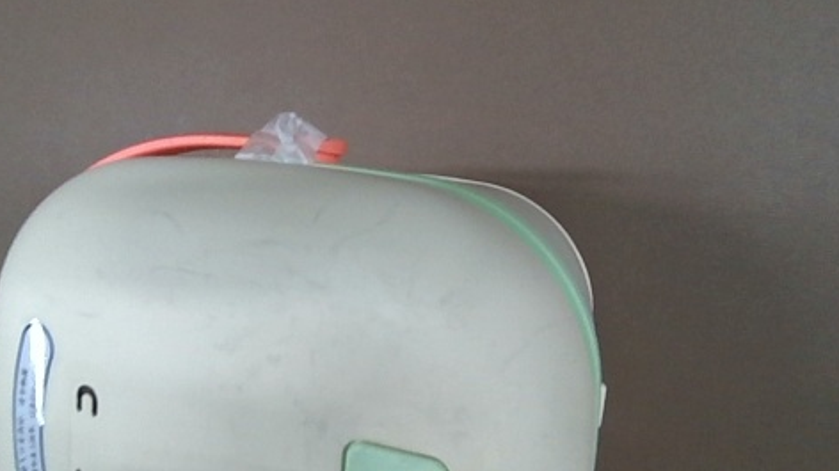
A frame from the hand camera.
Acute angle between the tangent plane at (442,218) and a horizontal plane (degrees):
56
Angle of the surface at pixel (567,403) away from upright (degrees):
39
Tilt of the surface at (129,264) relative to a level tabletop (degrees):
21
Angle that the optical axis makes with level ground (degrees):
75
